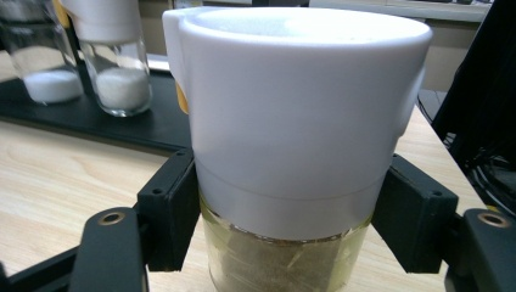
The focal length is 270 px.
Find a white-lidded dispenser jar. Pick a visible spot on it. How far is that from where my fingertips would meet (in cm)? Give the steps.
Where the fingertips would meet: at (278, 161), depth ≈ 11.2 cm
White-lidded dispenser jar: at (106, 21), depth ≈ 23.9 cm
Forward = object depth - fingertip depth = 23.9 - 11.2 = 12.7 cm
Right of the fingertips ≈ -14.6 cm
Down from the fingertips ≈ -12.0 cm
Total distance = sqrt(forward^2 + right^2 + down^2) = sqrt(12.7^2 + (-14.6)^2 + (-12.0)^2) = 22.8 cm
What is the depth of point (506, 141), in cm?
106.1
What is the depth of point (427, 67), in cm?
143.2
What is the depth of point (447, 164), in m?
0.268
